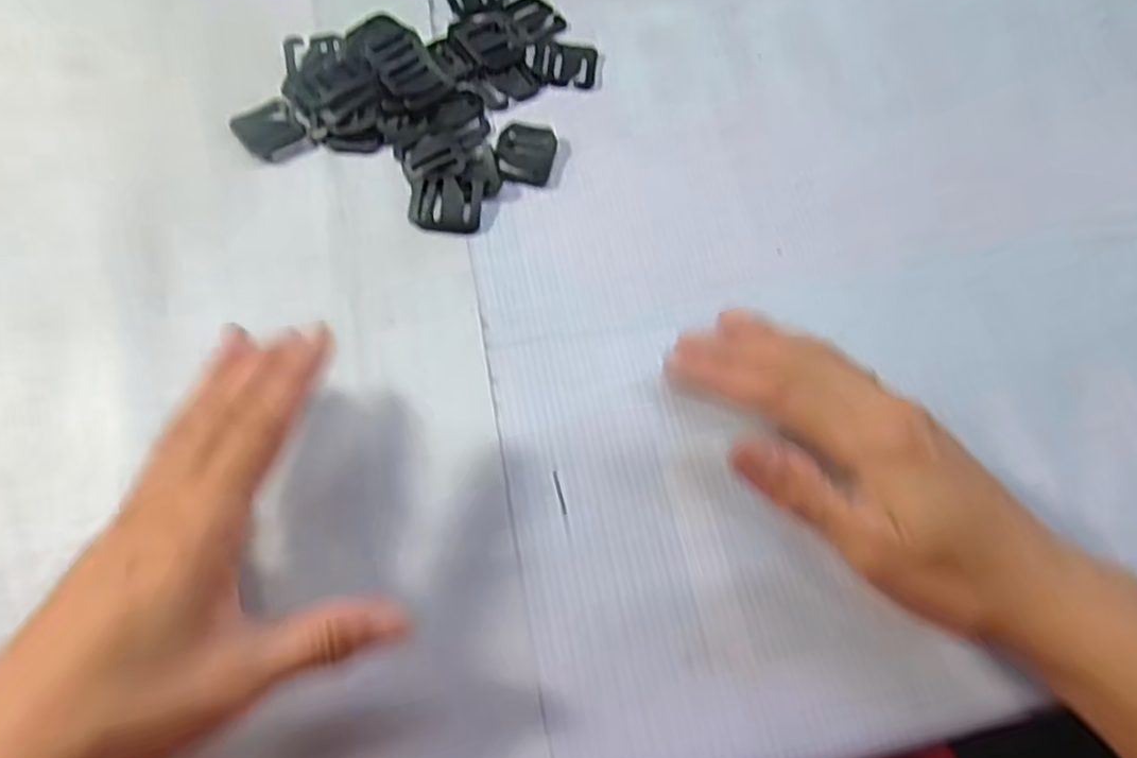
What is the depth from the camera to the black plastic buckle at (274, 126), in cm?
41.6
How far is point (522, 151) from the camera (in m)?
0.413
